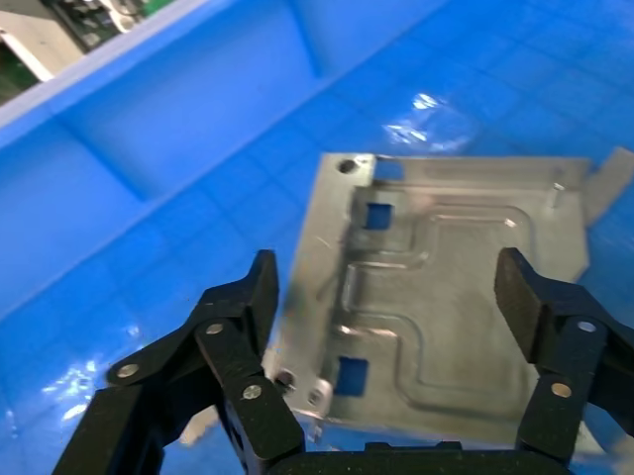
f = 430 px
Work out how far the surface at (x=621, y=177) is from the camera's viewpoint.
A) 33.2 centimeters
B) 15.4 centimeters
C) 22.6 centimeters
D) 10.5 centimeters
C)
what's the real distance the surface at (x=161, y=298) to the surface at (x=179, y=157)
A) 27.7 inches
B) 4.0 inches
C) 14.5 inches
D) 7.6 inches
B)
